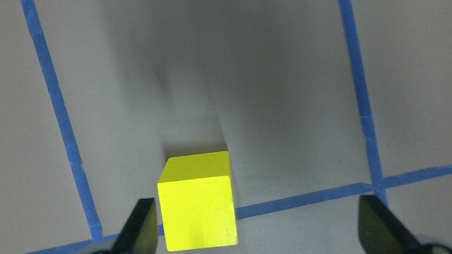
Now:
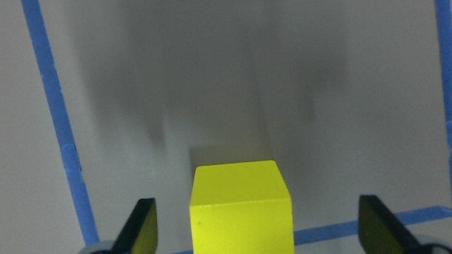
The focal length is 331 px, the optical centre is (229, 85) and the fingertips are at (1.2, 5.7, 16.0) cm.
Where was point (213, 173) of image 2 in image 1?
[179, 160]
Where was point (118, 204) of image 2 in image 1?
[111, 188]
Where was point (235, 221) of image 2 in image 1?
[190, 192]
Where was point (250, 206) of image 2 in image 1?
[203, 182]
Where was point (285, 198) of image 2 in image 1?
[229, 175]
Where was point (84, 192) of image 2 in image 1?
[85, 179]
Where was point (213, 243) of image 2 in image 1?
[175, 210]
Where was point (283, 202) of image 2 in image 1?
[227, 178]
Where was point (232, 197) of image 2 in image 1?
[188, 176]
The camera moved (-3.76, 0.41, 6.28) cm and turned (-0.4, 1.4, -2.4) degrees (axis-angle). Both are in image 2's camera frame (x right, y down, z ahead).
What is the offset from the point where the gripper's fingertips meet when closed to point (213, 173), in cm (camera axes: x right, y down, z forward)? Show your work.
Match in image 1: (179, 160)
Lens distortion: small
With the camera's turn undone = (179, 160) rotated by (0.4, -1.4, 2.4) degrees = (168, 156)
Shift in x = 168 - 213 = -45 px
Pixels from centre = 168 - 229 = -61 px
Depth = (focal length * move right - pixels from centre * move ahead) / shift = (331 * (-3.76) - (-61) * 6.28) / (-45) = (-1244.56 - (-383.08)) / (-45) = -861.48 / (-45) = 19.1 cm
Right of the camera = (x - centre x) * depth / focal length = (213 - 229) * 19.1 / 331 = -0.9 cm
Down from the camera = (y - centre y) * depth / focal length = (173 - 85) * 19.1 / 331 = 5.1 cm
Offset = (right, down, depth) - fingertips = (-0.9, 5.1, 19.1) - (1.2, 5.7, 16.0) = (-2.1, -0.6, 3.1) cm
Between the fingers? no
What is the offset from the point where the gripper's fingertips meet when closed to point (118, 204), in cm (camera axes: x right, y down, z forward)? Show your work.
Match in image 1: (111, 188)
Lens distortion: small
With the camera's turn undone = (111, 188) rotated by (0.4, -1.4, 2.4) degrees = (98, 181)
Shift in y = 181 - 204 = -23 px
Pixels from centre = 181 - 85 = 96 px
Depth = (focal length * move down - pixels from centre * move ahead) / shift = (331 * 0.41 - 96 * 6.28) / (-23) = (135.71 - 602.88) / (-23) = -467.17 / (-23) = 20.3 cm
Right of the camera = (x - centre x) * depth / focal length = (118 - 229) * 20.3 / 331 = -6.8 cm
Down from the camera = (y - centre y) * depth / focal length = (204 - 85) * 20.3 / 331 = 7.3 cm
Offset = (right, down, depth) - fingertips = (-6.8, 7.3, 20.3) - (1.2, 5.7, 16.0) = (-8.0, 1.6, 4.3) cm
Between the fingers? no
